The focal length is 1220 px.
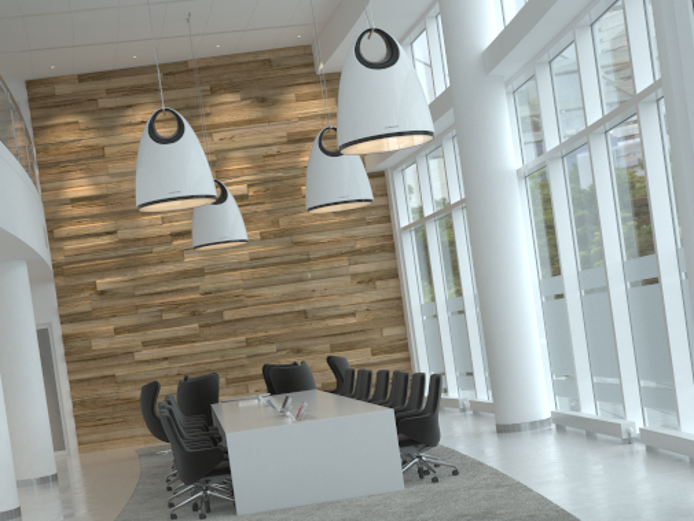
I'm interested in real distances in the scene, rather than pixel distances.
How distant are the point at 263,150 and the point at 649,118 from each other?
39.0ft

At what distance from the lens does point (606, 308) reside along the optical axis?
43.4 ft

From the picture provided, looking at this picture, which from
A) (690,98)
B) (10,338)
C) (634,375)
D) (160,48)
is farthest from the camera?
(160,48)

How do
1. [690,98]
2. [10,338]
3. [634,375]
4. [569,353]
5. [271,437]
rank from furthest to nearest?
[10,338] > [569,353] > [634,375] > [271,437] > [690,98]

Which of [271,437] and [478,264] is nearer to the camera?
[271,437]

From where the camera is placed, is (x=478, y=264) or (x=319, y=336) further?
(x=319, y=336)

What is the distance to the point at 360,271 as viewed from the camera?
2214 centimetres

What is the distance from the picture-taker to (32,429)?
1634 centimetres

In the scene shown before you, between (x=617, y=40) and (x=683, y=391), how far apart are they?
11.3 feet

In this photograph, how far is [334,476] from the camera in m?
10.6

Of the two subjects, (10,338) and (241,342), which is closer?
(10,338)

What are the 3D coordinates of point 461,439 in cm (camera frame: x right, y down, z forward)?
(138, 217, 1472)

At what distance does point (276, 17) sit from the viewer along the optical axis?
2017cm

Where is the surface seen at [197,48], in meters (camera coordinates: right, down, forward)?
(-2.60, -3.64, 21.41)

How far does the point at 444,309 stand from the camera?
66.8 feet

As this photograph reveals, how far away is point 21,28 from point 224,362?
6752 mm

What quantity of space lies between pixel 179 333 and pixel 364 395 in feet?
24.7

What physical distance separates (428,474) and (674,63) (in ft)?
21.4

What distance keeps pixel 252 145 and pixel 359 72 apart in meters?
11.4

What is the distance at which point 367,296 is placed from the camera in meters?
22.1

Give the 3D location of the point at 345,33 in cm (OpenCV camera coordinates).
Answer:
(-3, -359, 1983)

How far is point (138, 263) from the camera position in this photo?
21.7 metres

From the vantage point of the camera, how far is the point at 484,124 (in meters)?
14.9
